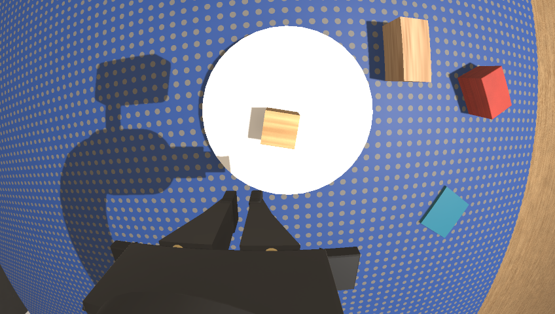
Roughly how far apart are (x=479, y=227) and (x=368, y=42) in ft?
0.93

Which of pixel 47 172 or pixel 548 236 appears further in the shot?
pixel 548 236

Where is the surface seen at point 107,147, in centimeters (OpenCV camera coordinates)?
(-18.8, -1.0, 24.3)

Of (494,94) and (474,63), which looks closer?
(494,94)

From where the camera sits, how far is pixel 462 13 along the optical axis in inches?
7.79

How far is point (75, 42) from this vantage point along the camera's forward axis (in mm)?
210

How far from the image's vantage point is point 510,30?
0.20m

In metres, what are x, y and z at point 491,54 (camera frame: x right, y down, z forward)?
(0.245, -0.117, 0.208)

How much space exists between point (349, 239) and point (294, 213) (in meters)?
0.07

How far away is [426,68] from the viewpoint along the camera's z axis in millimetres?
180

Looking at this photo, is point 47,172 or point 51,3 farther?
point 47,172

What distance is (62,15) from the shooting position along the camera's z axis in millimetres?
200

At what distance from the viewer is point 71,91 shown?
225mm

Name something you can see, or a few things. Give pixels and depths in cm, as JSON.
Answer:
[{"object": "tile", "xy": [444, 212], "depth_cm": 25.5}, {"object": "plate", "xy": [290, 85], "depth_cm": 22.2}, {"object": "block", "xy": [280, 128], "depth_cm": 20.4}]

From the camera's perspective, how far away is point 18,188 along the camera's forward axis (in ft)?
0.86

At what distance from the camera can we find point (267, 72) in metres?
0.22

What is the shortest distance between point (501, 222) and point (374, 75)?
29.2 centimetres

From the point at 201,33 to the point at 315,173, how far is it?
16.7cm
